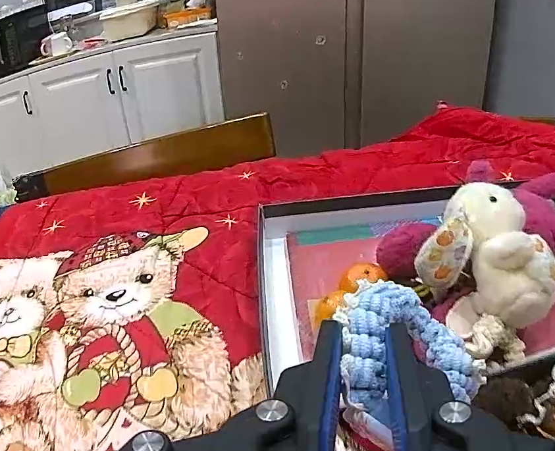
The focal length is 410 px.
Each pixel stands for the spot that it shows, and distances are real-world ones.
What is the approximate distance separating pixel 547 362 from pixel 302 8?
3.710ft

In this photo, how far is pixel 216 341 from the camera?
11.82 inches

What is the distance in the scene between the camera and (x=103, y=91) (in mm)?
1532

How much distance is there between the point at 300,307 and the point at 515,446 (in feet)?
0.829

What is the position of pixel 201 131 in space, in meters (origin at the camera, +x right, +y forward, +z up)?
(-0.125, 0.626, 0.147)

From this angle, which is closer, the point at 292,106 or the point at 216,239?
the point at 216,239

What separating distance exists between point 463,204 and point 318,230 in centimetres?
15.8

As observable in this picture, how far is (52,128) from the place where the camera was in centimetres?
158.9

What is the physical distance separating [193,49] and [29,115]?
818 millimetres

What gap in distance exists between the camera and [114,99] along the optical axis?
156.0 cm

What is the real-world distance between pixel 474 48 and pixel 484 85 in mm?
144

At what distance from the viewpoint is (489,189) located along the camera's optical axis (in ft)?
0.820

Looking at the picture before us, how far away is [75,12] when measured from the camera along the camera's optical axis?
5.185 feet

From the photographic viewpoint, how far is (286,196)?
1.483 ft

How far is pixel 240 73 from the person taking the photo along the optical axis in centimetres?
117.8

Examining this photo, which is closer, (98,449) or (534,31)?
(98,449)

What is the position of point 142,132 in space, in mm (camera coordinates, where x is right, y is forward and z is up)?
(-599, 1663, 393)

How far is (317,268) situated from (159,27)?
1683mm

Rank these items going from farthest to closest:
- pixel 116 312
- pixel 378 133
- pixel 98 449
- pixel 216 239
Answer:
1. pixel 378 133
2. pixel 216 239
3. pixel 116 312
4. pixel 98 449

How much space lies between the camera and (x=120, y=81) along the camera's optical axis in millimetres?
1521

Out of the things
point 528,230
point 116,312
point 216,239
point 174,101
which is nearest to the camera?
point 528,230

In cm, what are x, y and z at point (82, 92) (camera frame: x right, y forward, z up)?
(-85.7, 152.2, 54.8)

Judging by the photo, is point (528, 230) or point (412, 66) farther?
point (412, 66)
